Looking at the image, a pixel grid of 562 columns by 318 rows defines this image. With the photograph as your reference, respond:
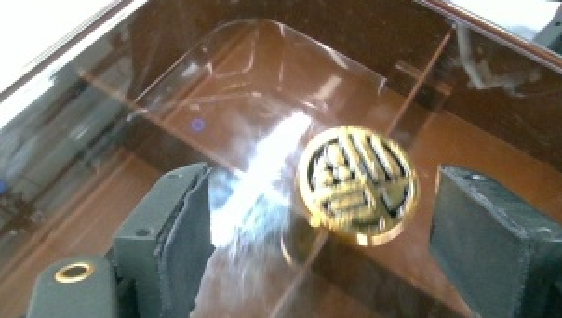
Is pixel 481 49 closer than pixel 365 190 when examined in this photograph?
No

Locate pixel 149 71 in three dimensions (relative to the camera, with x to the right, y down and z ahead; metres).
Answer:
(-0.070, -0.047, 0.218)

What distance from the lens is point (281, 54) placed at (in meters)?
0.251

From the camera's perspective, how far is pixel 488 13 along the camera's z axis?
0.290 meters

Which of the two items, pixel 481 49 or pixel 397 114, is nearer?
pixel 481 49

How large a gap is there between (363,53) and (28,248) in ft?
0.668

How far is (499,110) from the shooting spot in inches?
8.59

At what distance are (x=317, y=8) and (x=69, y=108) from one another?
0.146 metres

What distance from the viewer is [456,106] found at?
0.761 feet

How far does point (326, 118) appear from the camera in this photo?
0.230 m

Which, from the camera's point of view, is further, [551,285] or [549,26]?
[549,26]

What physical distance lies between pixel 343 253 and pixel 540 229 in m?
0.127

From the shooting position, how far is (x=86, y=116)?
0.623ft

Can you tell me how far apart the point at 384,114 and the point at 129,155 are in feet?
0.468

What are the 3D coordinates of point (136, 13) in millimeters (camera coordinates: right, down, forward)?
(-67, -68, 190)

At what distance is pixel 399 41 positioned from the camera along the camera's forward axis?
0.738 ft

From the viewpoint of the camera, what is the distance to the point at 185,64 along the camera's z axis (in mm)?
237

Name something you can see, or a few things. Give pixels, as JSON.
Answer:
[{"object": "gold emblem", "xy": [356, 185]}]
